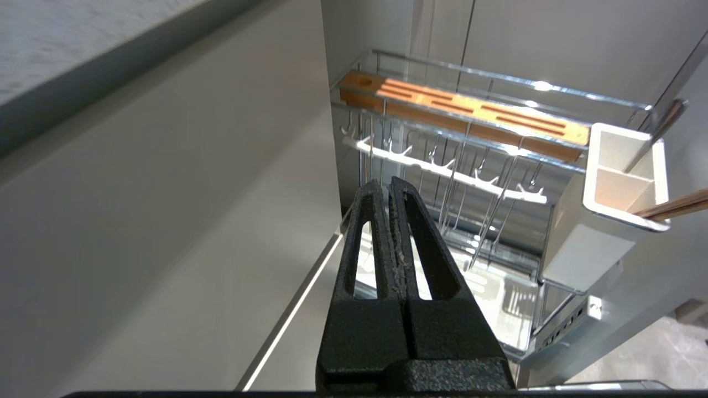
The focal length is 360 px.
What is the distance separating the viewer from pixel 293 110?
0.330 m

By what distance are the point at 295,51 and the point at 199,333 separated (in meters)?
0.256

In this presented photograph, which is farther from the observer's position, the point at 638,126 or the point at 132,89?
the point at 638,126

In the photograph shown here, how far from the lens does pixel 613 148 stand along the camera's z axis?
466 millimetres

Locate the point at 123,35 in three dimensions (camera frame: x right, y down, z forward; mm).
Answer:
(-95, -71, 149)

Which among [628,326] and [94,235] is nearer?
[94,235]

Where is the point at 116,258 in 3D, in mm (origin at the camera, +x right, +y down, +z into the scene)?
(-137, 32, 210)

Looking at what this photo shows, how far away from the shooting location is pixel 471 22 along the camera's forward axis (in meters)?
0.603

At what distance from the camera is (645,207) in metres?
0.390

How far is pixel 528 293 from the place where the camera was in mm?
742

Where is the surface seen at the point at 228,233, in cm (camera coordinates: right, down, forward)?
(-10.1, 2.4, 29.9)

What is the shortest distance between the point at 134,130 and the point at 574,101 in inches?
26.94

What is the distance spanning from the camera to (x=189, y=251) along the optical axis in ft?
0.863

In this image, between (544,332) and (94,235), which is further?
(544,332)

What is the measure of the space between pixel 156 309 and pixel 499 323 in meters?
0.660

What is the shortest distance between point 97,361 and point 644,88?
0.769 metres

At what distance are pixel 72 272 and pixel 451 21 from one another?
63.9 centimetres

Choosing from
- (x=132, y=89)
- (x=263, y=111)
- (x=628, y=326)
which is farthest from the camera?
(x=628, y=326)

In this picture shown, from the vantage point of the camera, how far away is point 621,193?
0.422m

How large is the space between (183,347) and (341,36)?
55.1 cm

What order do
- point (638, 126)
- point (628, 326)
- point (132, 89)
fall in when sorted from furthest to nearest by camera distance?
point (638, 126), point (628, 326), point (132, 89)

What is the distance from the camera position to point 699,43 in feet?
1.643

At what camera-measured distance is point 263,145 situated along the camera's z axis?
11.90 inches
